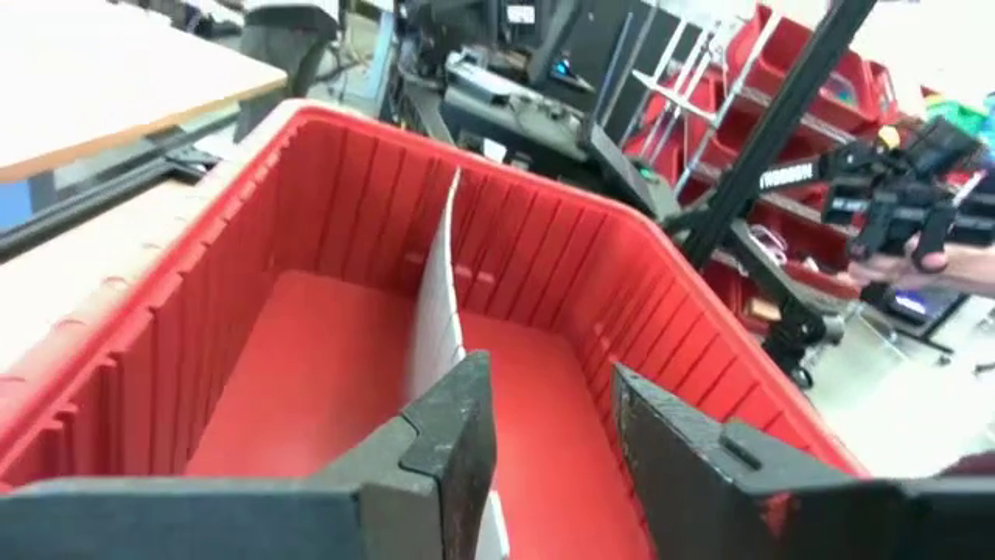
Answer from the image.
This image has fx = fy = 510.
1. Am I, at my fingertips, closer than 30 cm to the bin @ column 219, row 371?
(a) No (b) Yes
(a) No
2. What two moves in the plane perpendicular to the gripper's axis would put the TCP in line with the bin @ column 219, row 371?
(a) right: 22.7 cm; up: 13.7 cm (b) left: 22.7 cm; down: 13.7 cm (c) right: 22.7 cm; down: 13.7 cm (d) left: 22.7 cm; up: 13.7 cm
(b) left: 22.7 cm; down: 13.7 cm
